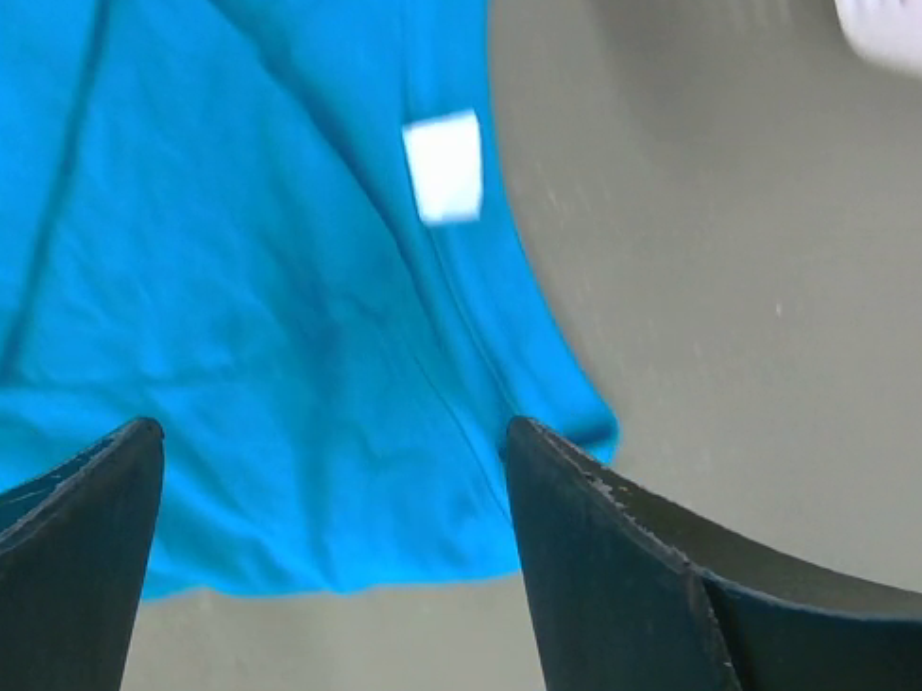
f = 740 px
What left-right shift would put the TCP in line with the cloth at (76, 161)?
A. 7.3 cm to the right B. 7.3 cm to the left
B. 7.3 cm to the left
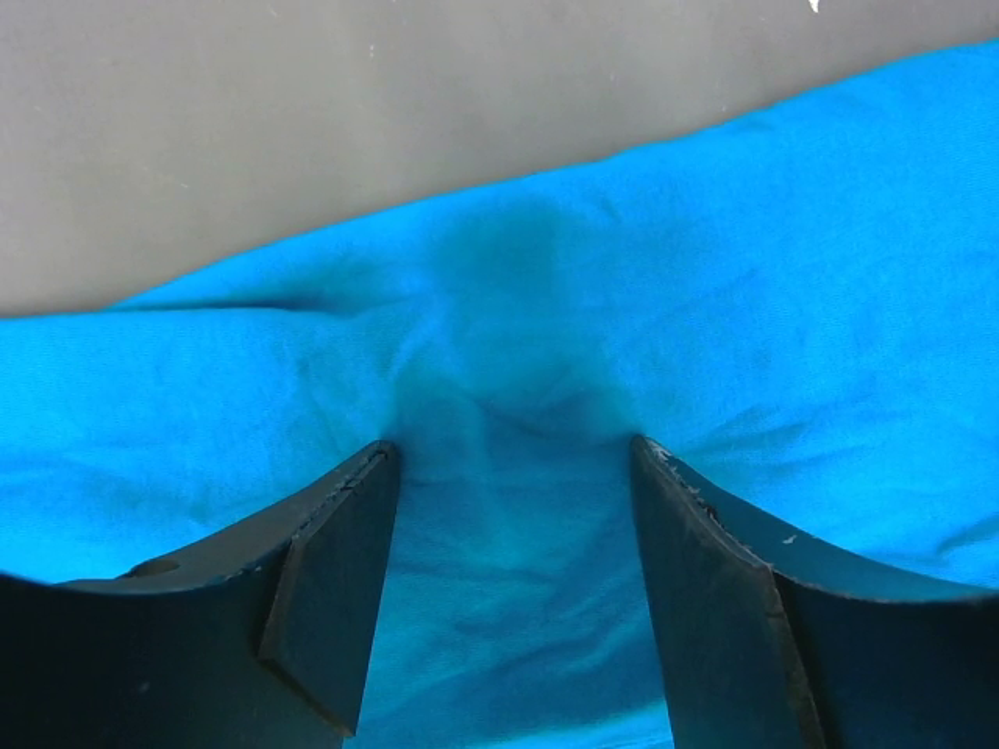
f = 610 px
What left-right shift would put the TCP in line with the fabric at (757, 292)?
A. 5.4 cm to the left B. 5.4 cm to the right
B. 5.4 cm to the right
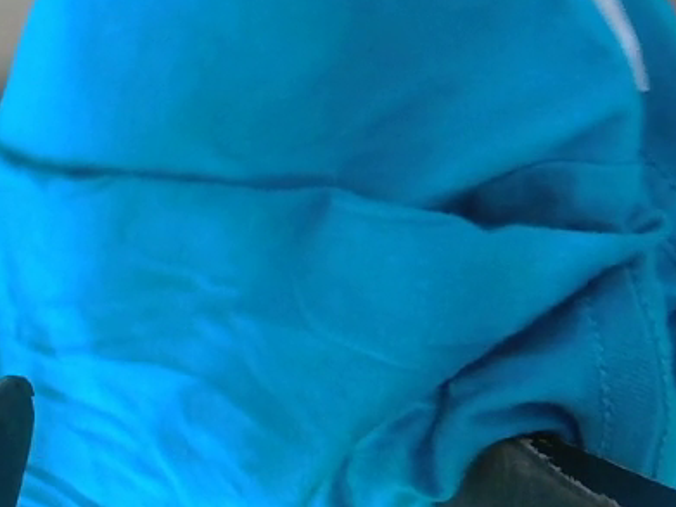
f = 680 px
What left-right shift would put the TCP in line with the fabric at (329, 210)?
2.0 cm to the right
